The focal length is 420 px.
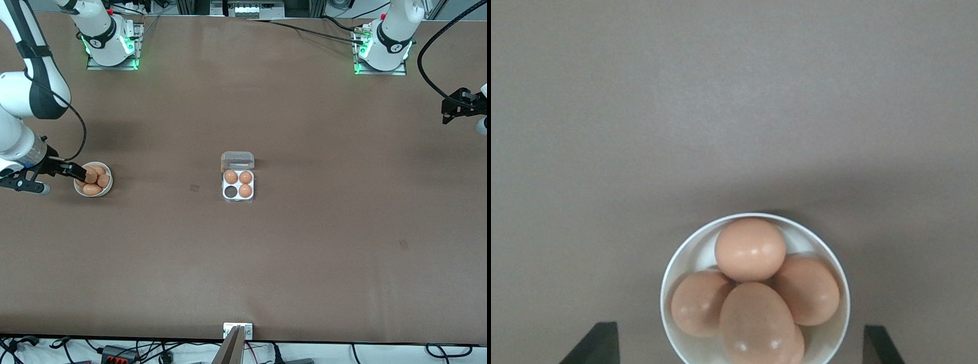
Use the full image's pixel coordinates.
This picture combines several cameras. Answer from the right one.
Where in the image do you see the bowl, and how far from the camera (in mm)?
(675,337), 270 mm

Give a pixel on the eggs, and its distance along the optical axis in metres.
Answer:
(751, 247), 0.254 metres

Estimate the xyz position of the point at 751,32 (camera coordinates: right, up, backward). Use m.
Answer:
(0.012, 0.103, -0.285)

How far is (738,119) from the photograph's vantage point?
0.292 metres

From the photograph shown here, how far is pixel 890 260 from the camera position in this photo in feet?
0.941

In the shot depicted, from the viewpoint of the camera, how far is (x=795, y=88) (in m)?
0.285

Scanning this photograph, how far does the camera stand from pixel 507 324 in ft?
1.078

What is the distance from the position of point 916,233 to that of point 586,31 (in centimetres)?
27.1

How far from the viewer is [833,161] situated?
0.286 metres

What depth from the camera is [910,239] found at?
28.4cm

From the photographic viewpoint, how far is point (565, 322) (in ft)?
1.058

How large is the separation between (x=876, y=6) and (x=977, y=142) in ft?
0.383

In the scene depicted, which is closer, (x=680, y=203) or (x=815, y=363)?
(x=815, y=363)

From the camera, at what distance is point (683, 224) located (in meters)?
0.304

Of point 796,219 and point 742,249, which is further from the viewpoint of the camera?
point 796,219

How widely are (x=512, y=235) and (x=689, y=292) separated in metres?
0.152

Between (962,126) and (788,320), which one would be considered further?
(962,126)

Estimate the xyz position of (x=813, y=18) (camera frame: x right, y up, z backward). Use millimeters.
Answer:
(54, 111, -279)

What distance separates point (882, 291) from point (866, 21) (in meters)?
0.190
